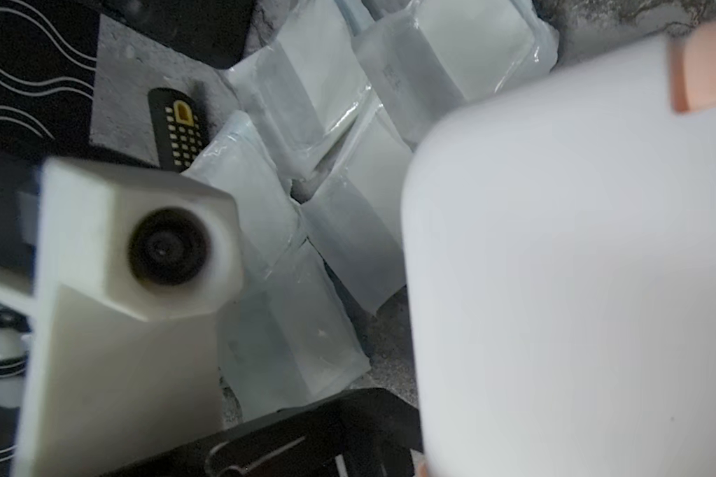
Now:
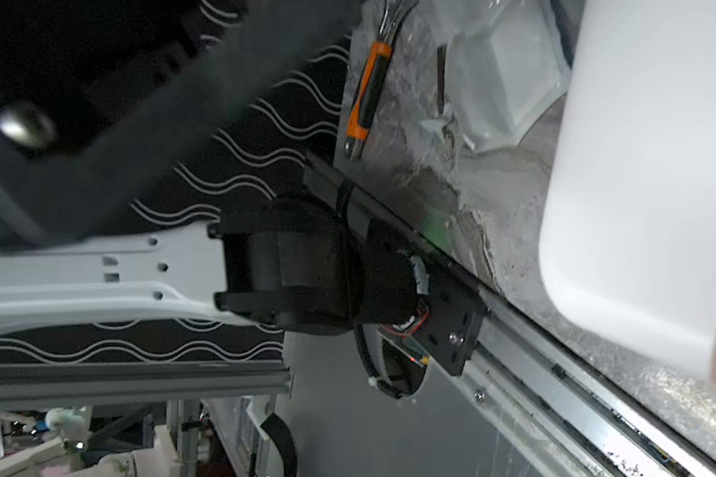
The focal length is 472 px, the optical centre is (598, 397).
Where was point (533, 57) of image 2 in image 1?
[320, 325]
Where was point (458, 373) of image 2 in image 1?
out of view
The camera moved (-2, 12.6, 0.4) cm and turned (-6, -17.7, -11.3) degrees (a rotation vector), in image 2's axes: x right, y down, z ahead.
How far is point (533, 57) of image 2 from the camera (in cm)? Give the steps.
Match in image 1: (320, 325)
Lens distortion: small, but non-square pixels can throw off triangulation
Depth: about 34.3 cm
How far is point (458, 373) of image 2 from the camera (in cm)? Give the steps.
Match in image 1: out of view, so can't triangulate
Depth: about 41.4 cm
